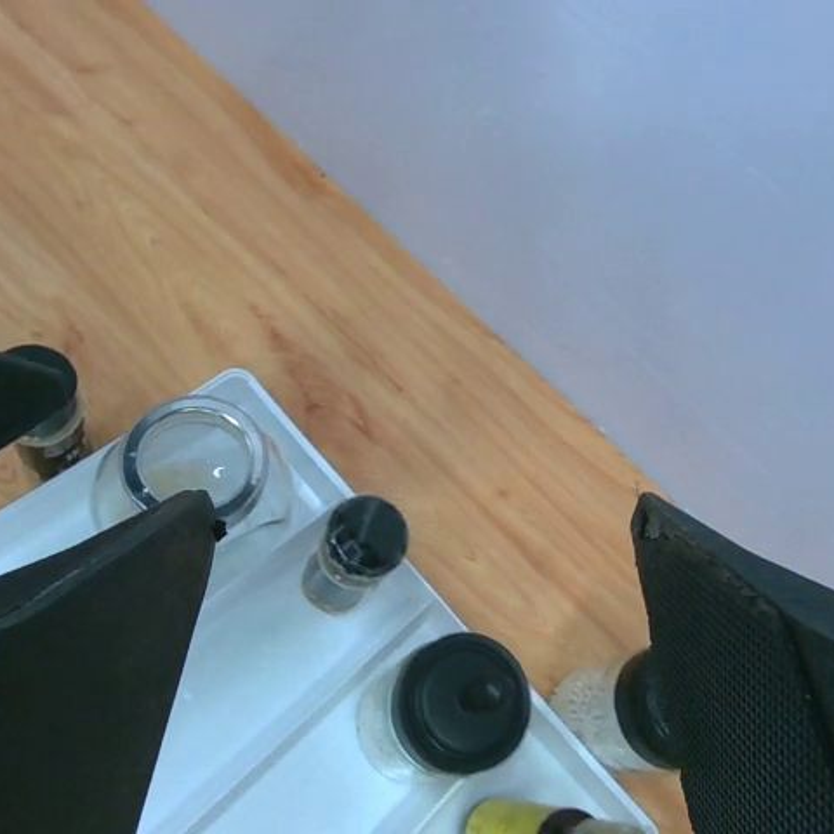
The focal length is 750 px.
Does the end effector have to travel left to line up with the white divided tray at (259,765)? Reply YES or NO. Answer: YES
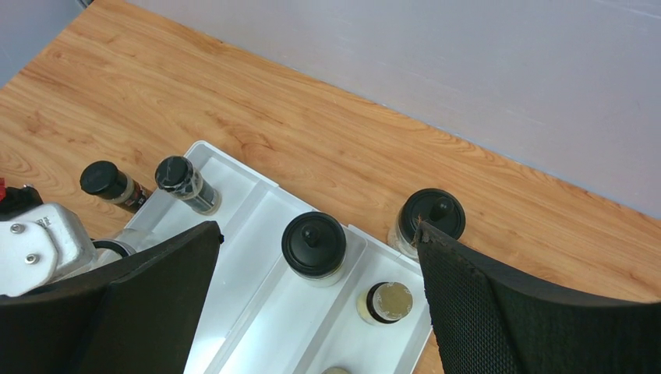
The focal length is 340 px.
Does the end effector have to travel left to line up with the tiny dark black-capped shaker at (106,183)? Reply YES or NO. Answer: YES
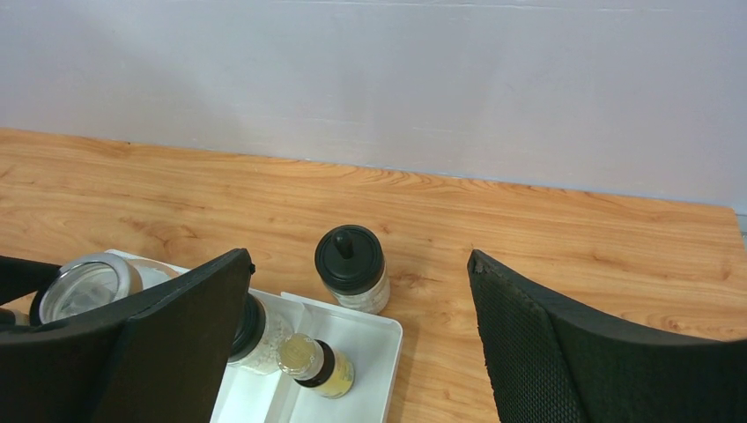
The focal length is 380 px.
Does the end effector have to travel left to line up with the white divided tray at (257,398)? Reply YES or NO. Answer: YES
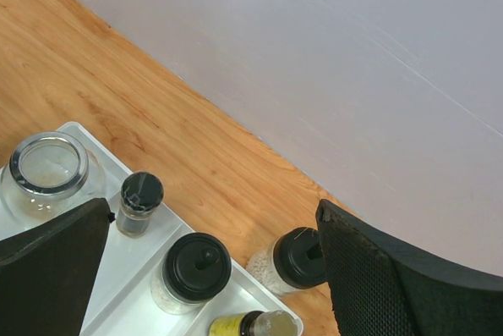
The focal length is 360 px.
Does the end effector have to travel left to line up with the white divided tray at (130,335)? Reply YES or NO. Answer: YES
